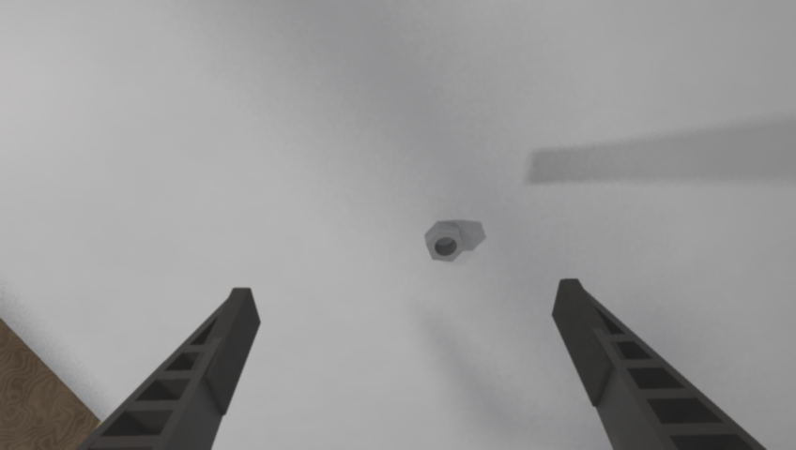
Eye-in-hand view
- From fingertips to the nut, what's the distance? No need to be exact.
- 10 centimeters.
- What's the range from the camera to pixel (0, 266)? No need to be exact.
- 23 centimeters.
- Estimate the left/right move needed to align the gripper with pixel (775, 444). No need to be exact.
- 32 centimeters to the right.
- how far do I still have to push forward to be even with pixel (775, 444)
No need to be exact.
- 9 centimeters.
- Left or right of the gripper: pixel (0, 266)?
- Left.
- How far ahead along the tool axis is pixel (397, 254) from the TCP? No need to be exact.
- 9 centimeters.
